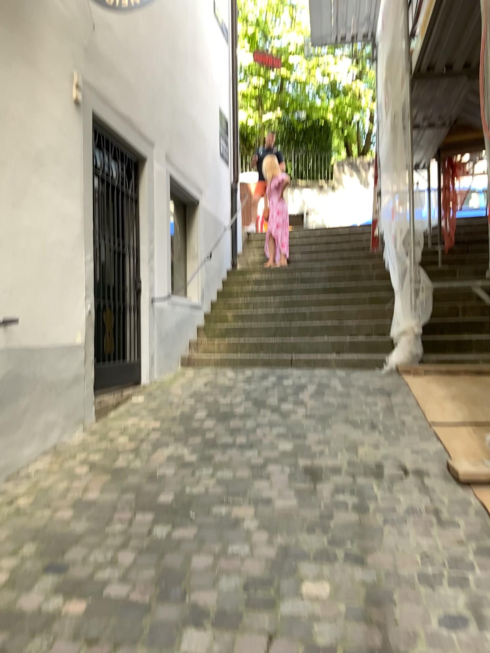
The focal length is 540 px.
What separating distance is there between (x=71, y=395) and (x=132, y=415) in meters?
0.59

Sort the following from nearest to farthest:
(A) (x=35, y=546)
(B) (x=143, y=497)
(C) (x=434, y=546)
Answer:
1. (C) (x=434, y=546)
2. (A) (x=35, y=546)
3. (B) (x=143, y=497)

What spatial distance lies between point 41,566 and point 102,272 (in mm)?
2616

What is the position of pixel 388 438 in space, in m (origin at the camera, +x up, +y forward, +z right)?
(-0.69, 3.30, 0.86)

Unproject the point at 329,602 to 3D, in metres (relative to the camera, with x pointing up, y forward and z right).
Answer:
(-0.91, 1.78, 0.27)

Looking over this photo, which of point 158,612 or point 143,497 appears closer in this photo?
point 158,612

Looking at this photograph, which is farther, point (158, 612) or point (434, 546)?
point (434, 546)

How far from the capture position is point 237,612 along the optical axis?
1.76 m

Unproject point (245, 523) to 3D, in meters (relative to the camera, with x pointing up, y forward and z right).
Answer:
(-0.85, 2.32, 0.00)

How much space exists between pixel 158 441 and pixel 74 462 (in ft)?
1.77

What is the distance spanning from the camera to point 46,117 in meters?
3.39

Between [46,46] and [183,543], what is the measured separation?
10.1 ft

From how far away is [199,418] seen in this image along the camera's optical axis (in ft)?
12.9

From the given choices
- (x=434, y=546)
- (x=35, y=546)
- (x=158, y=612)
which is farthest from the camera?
(x=35, y=546)

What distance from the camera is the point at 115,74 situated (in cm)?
434

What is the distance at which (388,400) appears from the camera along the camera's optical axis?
414cm

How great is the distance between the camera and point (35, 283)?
3.26m

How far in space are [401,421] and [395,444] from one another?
458 millimetres

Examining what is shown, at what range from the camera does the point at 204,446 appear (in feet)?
10.9

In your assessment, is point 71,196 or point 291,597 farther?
point 71,196

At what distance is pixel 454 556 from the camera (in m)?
2.00

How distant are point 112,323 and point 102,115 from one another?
1.64 metres

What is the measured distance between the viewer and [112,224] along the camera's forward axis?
443cm
